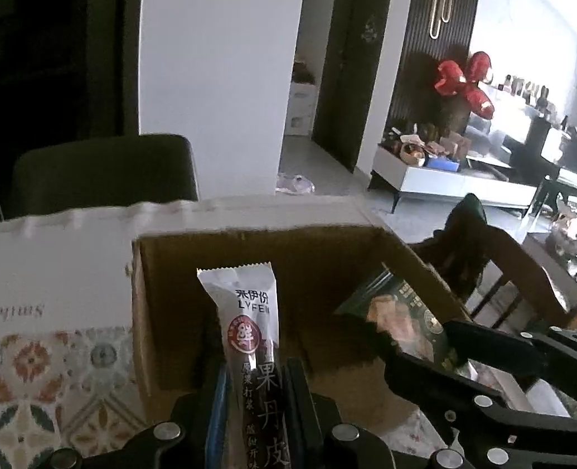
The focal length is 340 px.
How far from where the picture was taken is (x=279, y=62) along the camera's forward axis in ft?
4.075

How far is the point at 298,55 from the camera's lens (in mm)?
3584

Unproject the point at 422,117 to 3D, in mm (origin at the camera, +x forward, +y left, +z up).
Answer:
(2477, -1066, 944)

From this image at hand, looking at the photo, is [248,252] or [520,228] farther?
[520,228]

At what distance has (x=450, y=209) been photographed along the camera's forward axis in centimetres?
265.1

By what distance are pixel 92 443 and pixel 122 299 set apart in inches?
7.55

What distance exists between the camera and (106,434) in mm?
238

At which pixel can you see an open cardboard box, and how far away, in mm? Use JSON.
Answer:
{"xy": [170, 293], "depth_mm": 278}

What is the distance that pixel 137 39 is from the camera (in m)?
0.992

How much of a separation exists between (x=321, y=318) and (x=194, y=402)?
287 mm

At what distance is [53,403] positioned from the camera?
0.248 metres

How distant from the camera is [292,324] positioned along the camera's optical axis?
0.354 m

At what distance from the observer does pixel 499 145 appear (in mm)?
2816

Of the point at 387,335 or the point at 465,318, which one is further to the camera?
the point at 465,318

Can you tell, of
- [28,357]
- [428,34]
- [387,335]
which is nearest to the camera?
[387,335]

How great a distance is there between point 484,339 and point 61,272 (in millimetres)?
488

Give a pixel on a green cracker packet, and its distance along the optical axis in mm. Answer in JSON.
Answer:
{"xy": [402, 318], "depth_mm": 148}

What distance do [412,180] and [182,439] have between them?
2405 mm

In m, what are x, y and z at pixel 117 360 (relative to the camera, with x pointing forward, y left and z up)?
(0.310, 0.179, -0.129)
